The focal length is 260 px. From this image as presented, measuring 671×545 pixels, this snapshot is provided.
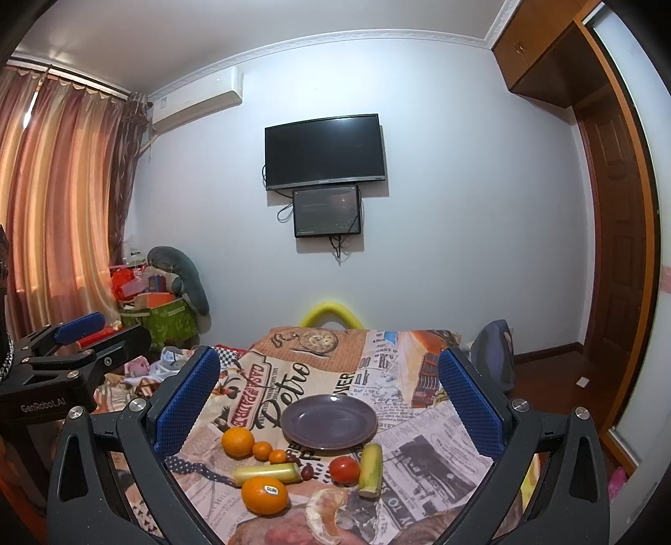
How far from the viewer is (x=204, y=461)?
0.33 m

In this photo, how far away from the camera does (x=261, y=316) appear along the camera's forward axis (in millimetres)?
1709

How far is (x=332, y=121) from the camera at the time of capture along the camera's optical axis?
1386 millimetres

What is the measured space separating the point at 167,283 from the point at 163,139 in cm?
126.0

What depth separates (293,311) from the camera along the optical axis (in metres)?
1.67

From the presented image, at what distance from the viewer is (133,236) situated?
176.6 cm

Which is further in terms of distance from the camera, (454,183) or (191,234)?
(191,234)

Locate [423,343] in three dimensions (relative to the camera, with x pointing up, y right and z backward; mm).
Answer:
(-203, 297, -747)

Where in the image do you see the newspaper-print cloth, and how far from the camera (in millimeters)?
[424,419], 454 millimeters

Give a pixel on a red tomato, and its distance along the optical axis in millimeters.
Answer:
(344,470), 314 millimeters

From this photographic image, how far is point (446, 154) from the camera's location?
136.8cm

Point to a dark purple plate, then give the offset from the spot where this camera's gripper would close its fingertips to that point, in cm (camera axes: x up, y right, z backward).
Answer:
(328, 421), offset (-26.2, 0.0, -34.9)

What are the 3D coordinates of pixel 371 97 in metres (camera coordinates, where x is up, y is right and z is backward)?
(1.181, 0.287, -1.379)

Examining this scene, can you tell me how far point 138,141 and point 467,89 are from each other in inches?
105.37

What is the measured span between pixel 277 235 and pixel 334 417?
1.30m

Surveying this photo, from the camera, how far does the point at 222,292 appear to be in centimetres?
172.9

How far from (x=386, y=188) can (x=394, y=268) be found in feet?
1.60

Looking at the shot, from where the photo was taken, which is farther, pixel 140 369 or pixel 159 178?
pixel 159 178

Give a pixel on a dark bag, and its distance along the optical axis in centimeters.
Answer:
(497,352), 124.4 centimeters

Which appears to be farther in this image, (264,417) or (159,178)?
(159,178)

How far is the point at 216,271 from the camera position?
5.617 feet
